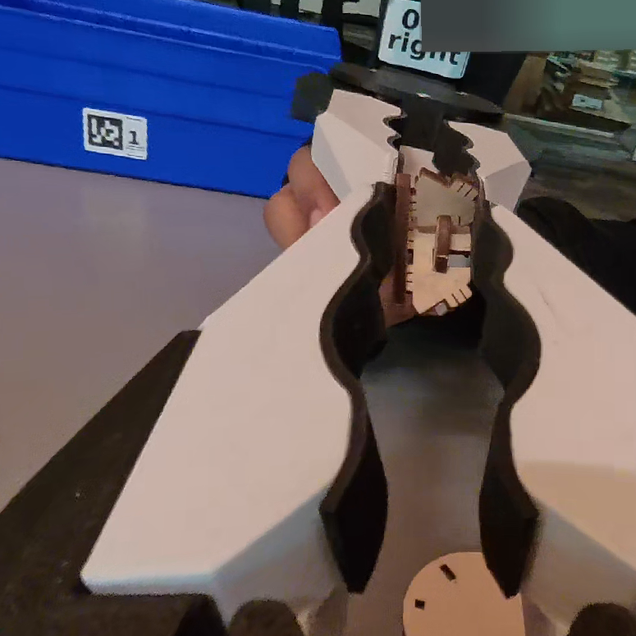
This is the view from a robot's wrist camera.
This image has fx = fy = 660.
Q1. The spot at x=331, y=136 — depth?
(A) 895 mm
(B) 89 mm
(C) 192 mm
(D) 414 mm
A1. C

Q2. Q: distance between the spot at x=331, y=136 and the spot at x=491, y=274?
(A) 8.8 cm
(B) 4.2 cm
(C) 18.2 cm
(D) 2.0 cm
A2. A

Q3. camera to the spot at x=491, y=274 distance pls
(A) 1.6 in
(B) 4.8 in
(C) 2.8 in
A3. B

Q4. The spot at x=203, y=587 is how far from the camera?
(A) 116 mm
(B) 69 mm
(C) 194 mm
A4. B

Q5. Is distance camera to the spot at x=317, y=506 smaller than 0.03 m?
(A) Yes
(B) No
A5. B

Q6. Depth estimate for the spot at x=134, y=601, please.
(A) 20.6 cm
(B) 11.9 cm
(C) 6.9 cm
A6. C

